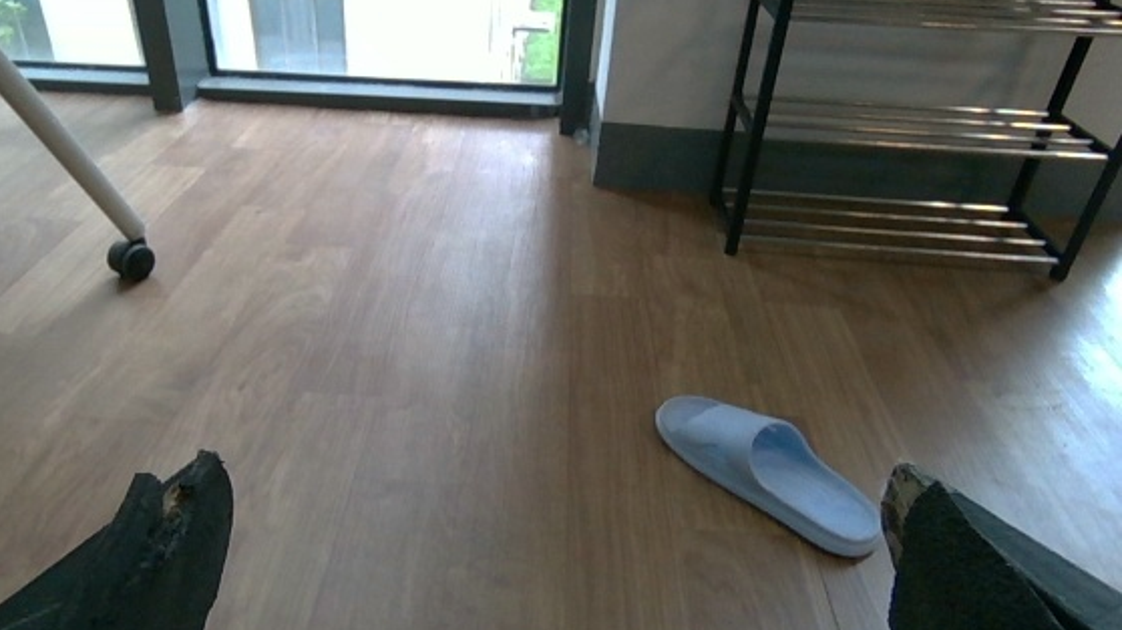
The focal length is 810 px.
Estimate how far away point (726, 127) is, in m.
1.32
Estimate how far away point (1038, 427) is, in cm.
86.2
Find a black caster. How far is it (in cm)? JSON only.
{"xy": [131, 260], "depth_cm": 111.6}
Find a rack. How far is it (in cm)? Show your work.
Pixel: (1044, 135)
Edges: (744, 30), (1068, 95)
Size in pixels = sqrt((1068 - 744)^2 + (95 - 30)^2) = 330 px
Actual size ≈ 51.7 cm
Depth = focal length * actual size / size in pixels = 810 * 51.7 / 330 = 126.9 cm
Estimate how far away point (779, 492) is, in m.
0.75
